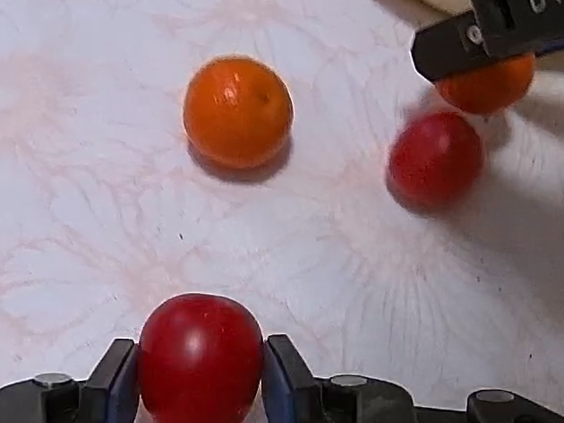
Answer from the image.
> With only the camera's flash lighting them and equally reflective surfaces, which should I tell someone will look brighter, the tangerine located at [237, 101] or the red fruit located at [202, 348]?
the red fruit
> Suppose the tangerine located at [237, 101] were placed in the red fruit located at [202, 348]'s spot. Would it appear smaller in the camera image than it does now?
no
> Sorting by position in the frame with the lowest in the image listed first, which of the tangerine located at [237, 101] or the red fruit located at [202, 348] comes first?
the red fruit
